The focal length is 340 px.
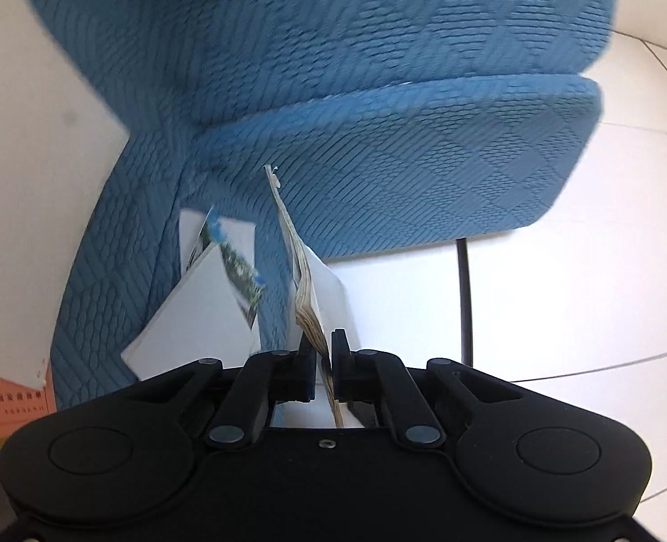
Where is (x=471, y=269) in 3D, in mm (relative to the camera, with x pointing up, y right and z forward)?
(2, 287, 654)

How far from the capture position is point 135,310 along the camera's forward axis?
10.19 inches

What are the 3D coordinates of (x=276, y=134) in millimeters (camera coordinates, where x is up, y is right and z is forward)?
(146, -61, 333)

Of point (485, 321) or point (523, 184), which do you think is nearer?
point (523, 184)

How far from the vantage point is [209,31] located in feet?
0.809

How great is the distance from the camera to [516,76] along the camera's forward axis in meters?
0.283

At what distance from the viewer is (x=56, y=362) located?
0.548 ft

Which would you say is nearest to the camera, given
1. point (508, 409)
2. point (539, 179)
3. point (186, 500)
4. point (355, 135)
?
point (186, 500)

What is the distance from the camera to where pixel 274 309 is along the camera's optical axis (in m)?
0.572

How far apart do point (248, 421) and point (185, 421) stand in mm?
16

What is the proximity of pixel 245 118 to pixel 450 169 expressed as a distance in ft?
0.880

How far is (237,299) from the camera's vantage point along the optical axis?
0.441 meters

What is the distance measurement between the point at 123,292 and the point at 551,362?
2.383 ft

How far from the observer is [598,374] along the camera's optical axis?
0.529 metres

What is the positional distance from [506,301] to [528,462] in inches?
25.73

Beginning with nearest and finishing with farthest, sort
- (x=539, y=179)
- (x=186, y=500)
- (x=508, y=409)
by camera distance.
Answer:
1. (x=186, y=500)
2. (x=508, y=409)
3. (x=539, y=179)

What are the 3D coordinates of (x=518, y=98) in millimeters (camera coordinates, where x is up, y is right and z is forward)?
(184, 203, 286)

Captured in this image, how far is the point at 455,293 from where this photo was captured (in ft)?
2.143

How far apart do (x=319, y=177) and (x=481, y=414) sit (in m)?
0.394

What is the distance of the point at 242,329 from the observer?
44.8cm

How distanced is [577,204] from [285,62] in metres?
0.699

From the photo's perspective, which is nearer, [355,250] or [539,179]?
[539,179]
